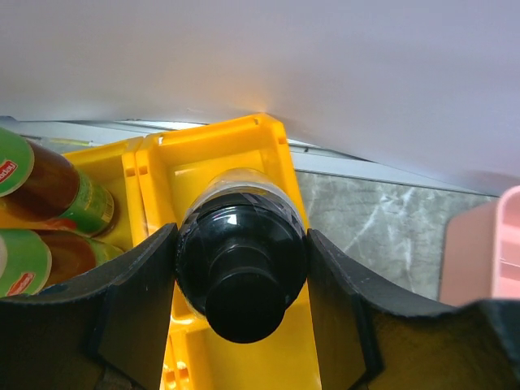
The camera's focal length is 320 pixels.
1. For a 6 centimeters opening, is the domed black cap at pixel x=246, y=305 narrow enough?
(1) No
(2) Yes
2
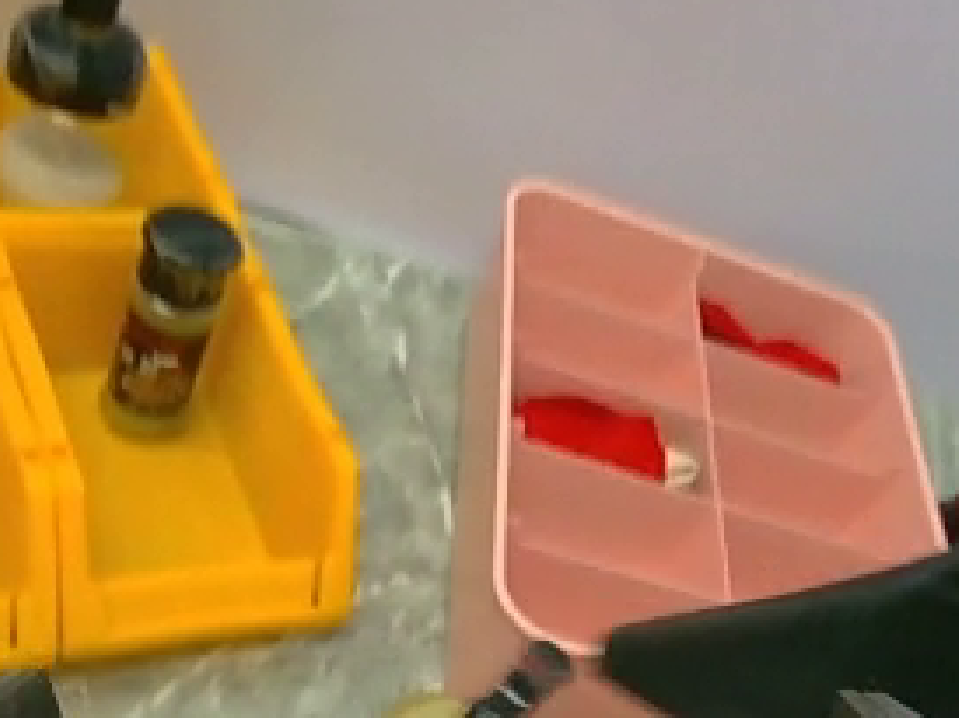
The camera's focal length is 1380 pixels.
2. For a 2 centimeters opening, is the black-lidded jar at pixel x=194, y=246 narrow enough?
(1) No
(2) Yes
1
